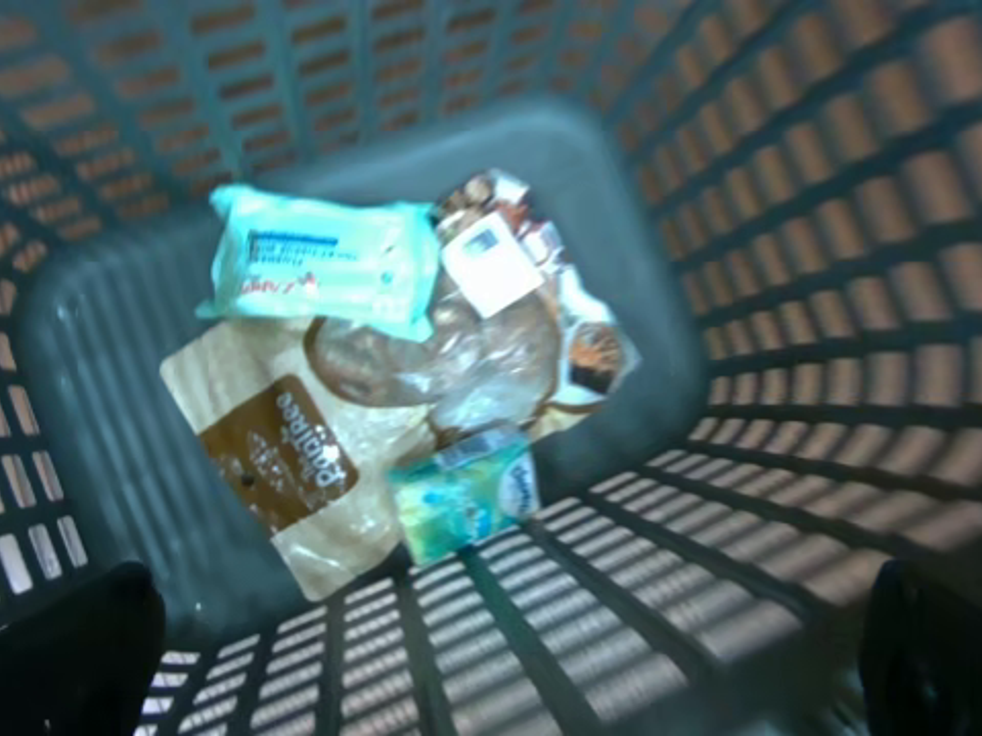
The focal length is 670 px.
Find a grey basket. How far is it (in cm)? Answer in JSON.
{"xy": [813, 172], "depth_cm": 27.9}
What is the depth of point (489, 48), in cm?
34.2
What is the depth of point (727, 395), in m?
0.378
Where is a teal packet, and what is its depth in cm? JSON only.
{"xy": [318, 258], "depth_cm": 34.6}
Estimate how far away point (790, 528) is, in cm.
23.7
